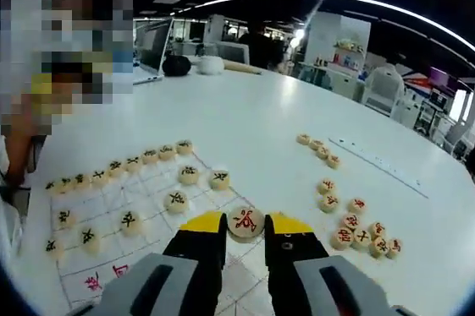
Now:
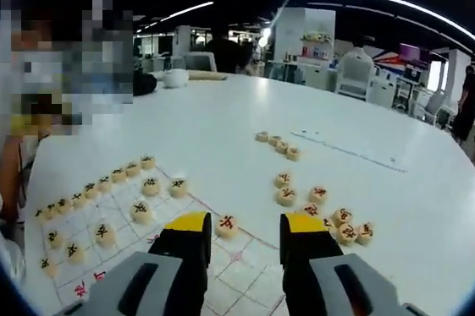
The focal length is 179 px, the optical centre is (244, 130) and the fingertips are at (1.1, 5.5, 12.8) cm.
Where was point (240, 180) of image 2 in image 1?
[284, 181]
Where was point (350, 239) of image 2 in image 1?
[382, 252]
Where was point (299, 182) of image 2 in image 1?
[341, 191]
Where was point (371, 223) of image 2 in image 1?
[399, 239]
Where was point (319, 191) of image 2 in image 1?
[359, 202]
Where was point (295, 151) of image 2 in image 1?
[336, 159]
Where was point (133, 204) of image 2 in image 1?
[168, 193]
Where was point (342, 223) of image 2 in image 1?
[377, 236]
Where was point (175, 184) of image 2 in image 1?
[218, 177]
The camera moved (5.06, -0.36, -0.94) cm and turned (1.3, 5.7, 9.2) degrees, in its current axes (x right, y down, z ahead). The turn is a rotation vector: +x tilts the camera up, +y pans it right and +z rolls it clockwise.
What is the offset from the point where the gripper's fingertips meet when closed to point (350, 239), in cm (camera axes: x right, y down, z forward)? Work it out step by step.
Match in image 1: (382, 252)
Lens distortion: too large to triangulate
Estimated depth ~ 14.6 cm
Right of the camera ~ 11.7 cm
Down from the camera ~ 12.2 cm
Offset = (right, down, depth) - fingertips = (11.7, 12.2, 14.6) - (1.1, 5.5, 12.8) = (10.6, 6.7, 1.8) cm
Between the fingers? no
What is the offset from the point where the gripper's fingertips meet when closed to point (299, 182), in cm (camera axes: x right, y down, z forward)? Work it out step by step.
Match in image 1: (341, 191)
Lens distortion: too large to triangulate
Estimated depth ~ 25.7 cm
Right of the camera ~ 8.3 cm
Down from the camera ~ 8.0 cm
Offset = (right, down, depth) - fingertips = (8.3, 8.0, 25.7) - (1.1, 5.5, 12.8) = (7.2, 2.5, 12.9) cm
Between the fingers? no
